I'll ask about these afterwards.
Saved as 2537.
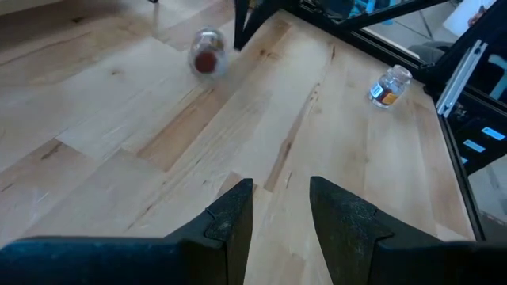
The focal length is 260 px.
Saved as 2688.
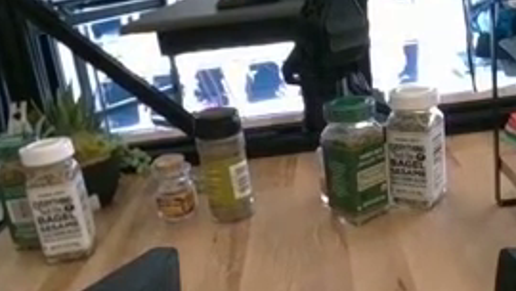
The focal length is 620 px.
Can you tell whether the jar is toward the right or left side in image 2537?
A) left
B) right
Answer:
B)
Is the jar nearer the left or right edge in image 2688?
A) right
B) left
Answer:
B)
